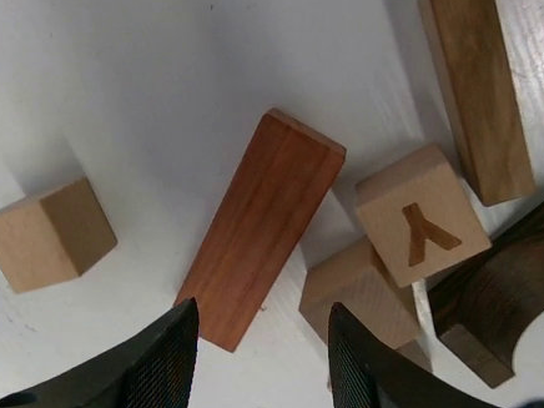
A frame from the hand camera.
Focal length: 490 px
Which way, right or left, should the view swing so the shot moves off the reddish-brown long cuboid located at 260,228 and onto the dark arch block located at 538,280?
Right.
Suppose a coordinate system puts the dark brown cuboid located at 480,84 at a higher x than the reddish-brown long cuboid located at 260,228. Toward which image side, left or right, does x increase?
Right.
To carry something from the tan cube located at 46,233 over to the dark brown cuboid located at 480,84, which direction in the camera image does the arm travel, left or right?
Right.
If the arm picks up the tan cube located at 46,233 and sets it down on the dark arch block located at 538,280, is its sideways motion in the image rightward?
Yes.
